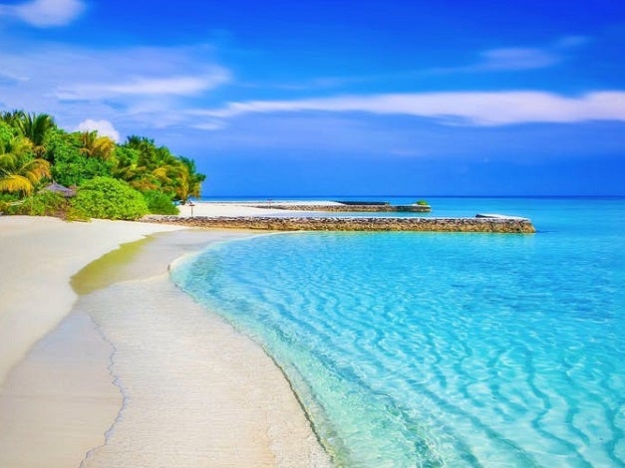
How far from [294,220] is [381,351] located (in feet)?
107

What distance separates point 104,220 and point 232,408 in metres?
31.9

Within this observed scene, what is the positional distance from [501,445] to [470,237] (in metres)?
32.2

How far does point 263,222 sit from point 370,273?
22.3 metres

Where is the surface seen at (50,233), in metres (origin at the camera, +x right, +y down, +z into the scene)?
(-10.83, -0.02, 25.74)

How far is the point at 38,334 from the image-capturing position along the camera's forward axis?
9.21 metres

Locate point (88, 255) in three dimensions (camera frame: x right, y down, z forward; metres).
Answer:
(-7.50, 0.72, 20.87)

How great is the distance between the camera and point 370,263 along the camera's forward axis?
22237mm

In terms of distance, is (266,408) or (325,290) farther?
(325,290)

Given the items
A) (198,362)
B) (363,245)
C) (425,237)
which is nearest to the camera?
(198,362)

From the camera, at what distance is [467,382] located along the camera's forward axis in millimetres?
7909

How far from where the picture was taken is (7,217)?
95.7 feet

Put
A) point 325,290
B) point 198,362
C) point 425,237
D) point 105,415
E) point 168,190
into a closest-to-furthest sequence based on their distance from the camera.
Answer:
point 105,415 < point 198,362 < point 325,290 < point 425,237 < point 168,190

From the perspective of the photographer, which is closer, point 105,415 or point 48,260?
point 105,415

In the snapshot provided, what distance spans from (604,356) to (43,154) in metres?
36.9

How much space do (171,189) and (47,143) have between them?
14.6 metres

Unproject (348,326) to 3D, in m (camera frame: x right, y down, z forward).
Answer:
(0.64, 1.64, 11.18)

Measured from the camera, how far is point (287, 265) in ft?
68.4

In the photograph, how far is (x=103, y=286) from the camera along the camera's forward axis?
47.7 feet

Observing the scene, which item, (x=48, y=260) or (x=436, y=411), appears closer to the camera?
(x=436, y=411)

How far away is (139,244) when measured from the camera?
2656cm

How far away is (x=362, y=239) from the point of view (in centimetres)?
3430

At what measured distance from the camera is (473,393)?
24.5ft
